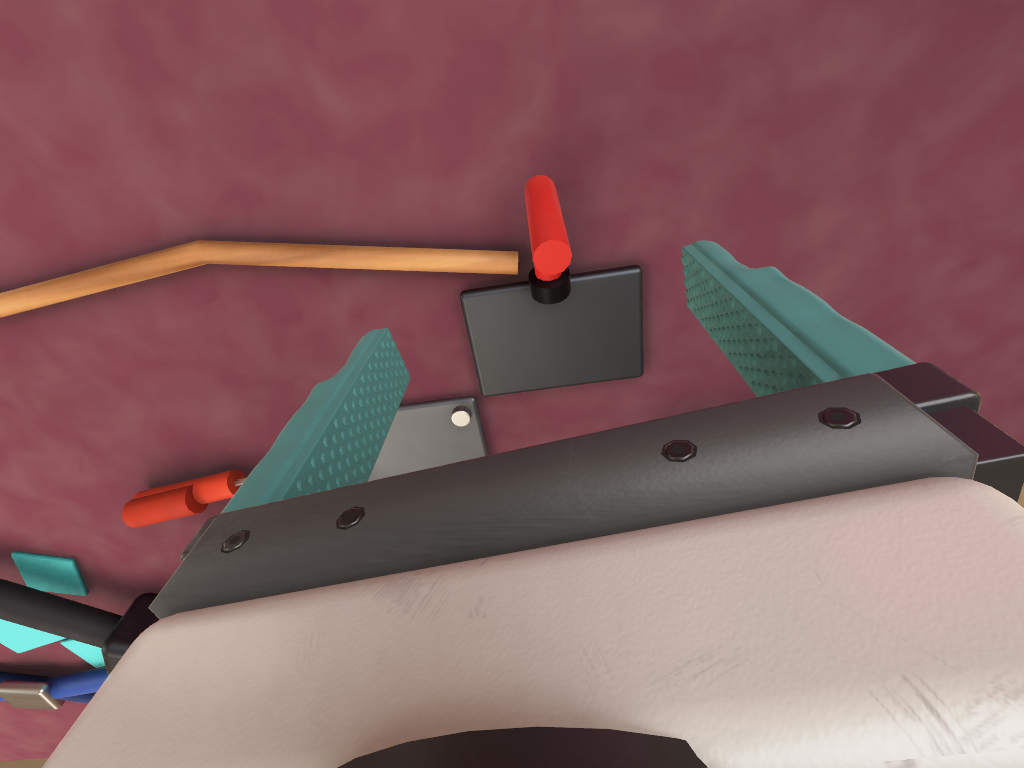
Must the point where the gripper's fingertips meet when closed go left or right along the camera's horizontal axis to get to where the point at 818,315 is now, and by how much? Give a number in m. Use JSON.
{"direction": "right", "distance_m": 0.058}

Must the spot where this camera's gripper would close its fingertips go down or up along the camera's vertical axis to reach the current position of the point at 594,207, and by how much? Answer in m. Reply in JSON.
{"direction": "up", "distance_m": 0.092}

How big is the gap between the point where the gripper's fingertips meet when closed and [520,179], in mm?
168

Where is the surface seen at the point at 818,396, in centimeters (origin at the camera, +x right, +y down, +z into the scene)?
(4.3, 0.2, 6.8)

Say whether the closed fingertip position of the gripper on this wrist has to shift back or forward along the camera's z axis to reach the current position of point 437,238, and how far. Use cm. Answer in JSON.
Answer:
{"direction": "forward", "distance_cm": 14.9}

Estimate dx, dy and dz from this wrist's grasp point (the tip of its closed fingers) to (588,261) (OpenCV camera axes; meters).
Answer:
(0.045, -0.061, 0.157)

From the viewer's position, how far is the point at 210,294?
1.162 ft

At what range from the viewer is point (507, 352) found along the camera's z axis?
0.367 m

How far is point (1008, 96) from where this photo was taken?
289 millimetres

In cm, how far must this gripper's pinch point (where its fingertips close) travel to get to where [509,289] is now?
16.3

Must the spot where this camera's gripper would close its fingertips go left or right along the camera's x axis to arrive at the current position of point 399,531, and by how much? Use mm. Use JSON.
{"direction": "left", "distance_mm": 25}

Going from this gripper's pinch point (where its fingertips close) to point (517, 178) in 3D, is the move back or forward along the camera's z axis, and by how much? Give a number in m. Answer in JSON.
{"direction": "forward", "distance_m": 0.129}

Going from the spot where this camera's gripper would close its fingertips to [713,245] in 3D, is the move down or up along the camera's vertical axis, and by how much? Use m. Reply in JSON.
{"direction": "up", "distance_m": 0.020}

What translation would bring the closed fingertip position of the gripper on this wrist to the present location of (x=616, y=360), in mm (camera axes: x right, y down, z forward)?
(71, 7, 187)

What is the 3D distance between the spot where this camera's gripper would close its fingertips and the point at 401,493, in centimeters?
11.8

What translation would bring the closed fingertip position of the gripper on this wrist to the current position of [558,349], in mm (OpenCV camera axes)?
(26, -1, 182)

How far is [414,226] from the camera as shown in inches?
12.94

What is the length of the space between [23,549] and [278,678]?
2.192ft

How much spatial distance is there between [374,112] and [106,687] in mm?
310

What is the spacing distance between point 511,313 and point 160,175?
9.58 inches
